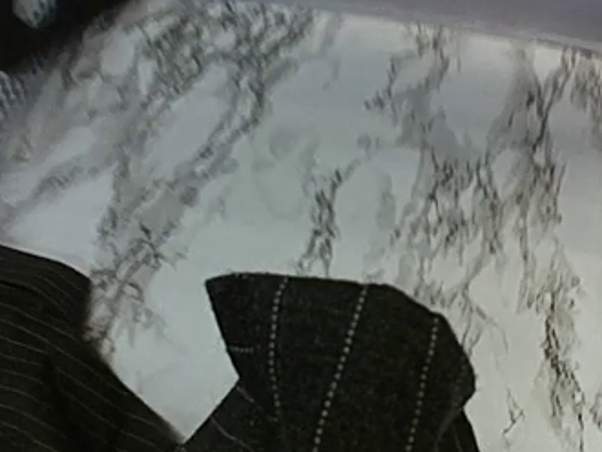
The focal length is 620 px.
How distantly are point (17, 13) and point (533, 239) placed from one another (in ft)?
1.08

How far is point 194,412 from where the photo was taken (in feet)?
1.19

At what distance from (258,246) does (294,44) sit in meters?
0.18

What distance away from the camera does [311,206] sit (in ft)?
1.37

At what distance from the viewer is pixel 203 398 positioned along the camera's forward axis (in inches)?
14.39

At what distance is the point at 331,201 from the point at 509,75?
0.17 metres

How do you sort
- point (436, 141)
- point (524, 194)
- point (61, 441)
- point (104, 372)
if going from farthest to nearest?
1. point (436, 141)
2. point (524, 194)
3. point (104, 372)
4. point (61, 441)

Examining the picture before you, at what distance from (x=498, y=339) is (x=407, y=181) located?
126mm

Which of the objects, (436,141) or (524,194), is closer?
(524,194)

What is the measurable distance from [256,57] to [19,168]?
0.22m

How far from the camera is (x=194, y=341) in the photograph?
0.38 meters

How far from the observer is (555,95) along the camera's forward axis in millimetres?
431

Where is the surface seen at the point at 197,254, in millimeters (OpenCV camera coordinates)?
(-70, 19, 413)

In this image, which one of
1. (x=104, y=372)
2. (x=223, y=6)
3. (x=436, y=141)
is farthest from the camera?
(x=223, y=6)

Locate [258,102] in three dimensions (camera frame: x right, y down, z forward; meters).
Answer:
(-0.034, -0.094, 0.468)

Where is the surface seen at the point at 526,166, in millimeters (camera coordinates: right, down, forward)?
(156, -40, 407)

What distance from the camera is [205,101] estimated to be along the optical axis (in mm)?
478

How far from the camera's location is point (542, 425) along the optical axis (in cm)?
32.4

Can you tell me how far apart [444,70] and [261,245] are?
19.7 cm

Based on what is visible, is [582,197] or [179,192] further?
[179,192]

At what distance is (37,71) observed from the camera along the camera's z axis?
51.1 cm

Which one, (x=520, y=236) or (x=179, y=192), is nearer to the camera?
(x=520, y=236)

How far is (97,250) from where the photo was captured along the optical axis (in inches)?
16.80
